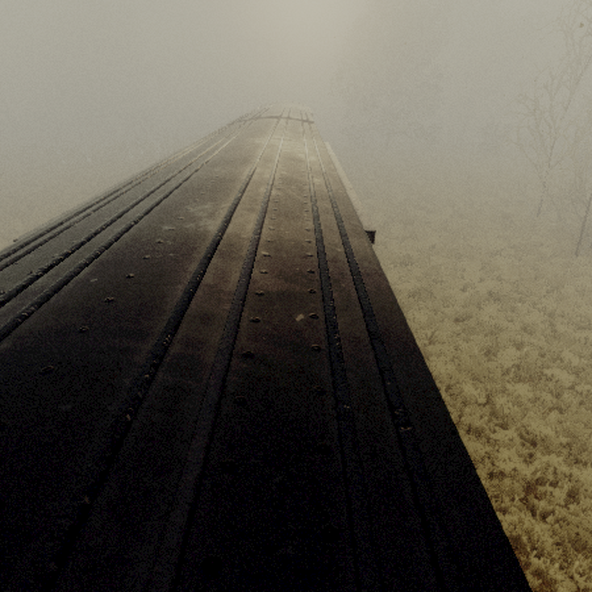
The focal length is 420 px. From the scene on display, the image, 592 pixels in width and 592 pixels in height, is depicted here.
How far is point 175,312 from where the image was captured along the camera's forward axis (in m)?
2.22

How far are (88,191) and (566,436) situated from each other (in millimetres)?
32780

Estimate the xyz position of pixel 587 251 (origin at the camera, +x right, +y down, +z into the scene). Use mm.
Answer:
(12023, -1785, 17446)

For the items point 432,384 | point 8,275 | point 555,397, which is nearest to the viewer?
point 432,384

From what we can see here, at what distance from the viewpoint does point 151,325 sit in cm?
215

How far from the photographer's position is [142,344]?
2.00 meters

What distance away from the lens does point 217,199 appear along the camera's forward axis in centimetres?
458

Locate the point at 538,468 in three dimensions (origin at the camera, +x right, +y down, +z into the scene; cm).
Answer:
(444, 317, 756)

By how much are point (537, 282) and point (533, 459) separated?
29.4 feet

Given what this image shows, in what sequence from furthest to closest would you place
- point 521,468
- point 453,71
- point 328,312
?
1. point 453,71
2. point 521,468
3. point 328,312

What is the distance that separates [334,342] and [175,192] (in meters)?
3.53

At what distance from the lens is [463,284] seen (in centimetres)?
1505

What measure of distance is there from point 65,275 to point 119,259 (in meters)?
0.38

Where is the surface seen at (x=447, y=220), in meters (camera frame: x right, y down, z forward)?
(7.98, -3.92, 22.26)

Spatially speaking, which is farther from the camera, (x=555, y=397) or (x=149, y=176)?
(x=555, y=397)

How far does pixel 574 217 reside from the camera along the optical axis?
21650 mm

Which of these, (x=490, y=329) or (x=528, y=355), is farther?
(x=490, y=329)

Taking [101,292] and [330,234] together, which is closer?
[101,292]

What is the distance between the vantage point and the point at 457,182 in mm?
29763
